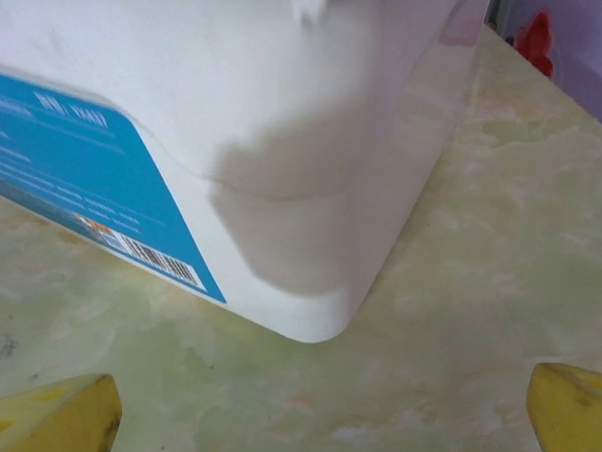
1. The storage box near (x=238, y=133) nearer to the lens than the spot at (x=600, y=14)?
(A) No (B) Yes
B
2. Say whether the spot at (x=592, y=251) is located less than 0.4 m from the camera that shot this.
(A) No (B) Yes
B
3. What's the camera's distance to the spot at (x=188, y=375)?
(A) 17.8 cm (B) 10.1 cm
A
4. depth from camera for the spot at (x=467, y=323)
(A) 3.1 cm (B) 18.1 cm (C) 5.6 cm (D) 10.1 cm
B
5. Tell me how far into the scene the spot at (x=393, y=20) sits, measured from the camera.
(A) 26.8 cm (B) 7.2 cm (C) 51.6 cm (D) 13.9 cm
B
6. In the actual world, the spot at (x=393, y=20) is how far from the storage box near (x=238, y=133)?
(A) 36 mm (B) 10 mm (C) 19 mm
A
